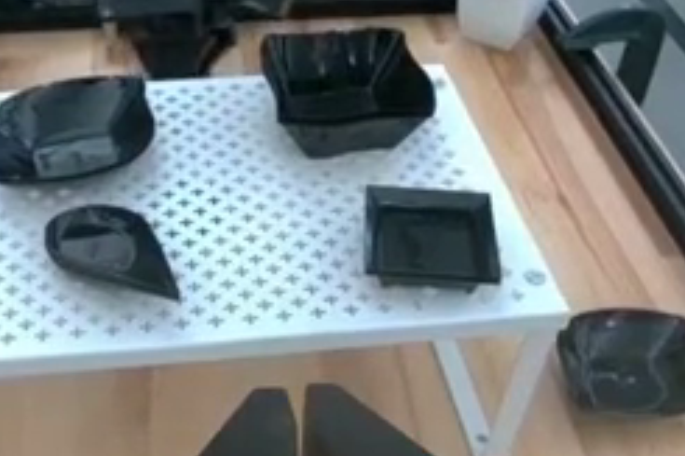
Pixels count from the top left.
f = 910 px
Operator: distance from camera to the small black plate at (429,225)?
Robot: 445 millimetres
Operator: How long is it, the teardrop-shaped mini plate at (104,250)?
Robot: 61 millimetres
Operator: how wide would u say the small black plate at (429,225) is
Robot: 62 millimetres
